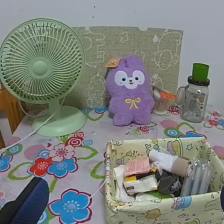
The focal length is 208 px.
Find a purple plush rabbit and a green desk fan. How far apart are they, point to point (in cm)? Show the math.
Purple plush rabbit: pixel (130, 92), depth ≈ 60.7 cm
Green desk fan: pixel (43, 72), depth ≈ 43.1 cm
Difference across the image ≈ 19.6 cm
Depth difference = 60.7 - 43.1 = 17.6 cm
Straight-line distance = sqrt(difference across the image^2 + depth difference^2) = sqrt(19.6^2 + 17.6^2) = 26.3 cm
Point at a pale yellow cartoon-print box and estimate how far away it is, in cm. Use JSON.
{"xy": [161, 216], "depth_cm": 26.6}
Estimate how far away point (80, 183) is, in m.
0.409
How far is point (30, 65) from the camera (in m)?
0.414
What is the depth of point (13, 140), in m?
0.528
